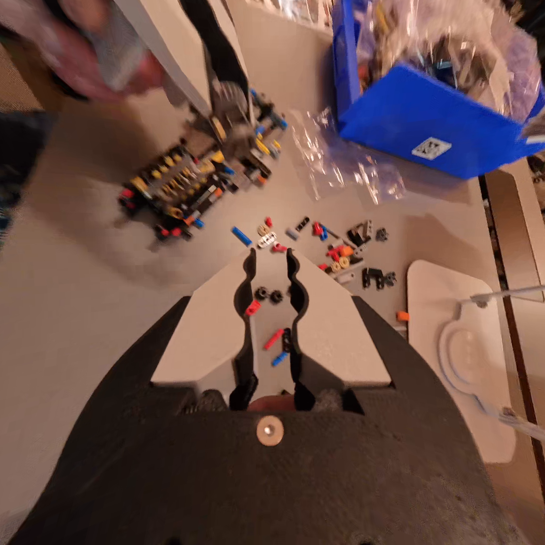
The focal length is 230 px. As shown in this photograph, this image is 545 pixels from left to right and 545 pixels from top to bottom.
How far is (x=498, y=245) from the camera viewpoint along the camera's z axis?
38.1cm

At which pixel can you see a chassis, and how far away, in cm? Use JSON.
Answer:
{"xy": [194, 180], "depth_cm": 19.9}

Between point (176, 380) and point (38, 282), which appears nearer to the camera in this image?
point (176, 380)

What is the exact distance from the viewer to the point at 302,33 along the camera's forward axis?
1.107 feet

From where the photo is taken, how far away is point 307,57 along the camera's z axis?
330mm

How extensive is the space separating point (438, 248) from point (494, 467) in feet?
0.89

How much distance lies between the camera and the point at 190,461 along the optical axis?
0.147 feet

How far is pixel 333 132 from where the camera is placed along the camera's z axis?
0.31 metres

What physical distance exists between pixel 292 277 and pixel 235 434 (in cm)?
8.7

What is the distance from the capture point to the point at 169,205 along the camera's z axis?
0.613 feet

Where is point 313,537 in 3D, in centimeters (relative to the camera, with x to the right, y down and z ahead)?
(0.7, 4.3, 3.7)

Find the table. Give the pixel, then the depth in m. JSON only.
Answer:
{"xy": [73, 295], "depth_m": 0.174}

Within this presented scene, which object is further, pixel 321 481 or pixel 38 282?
pixel 38 282

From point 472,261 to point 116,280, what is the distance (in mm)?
458

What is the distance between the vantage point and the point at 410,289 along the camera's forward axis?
285 millimetres

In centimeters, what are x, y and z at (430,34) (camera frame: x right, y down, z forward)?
(16.9, -25.5, 24.5)

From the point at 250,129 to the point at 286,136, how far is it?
0.20m

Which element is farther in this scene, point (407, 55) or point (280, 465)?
point (407, 55)

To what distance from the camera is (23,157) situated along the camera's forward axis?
0.766ft
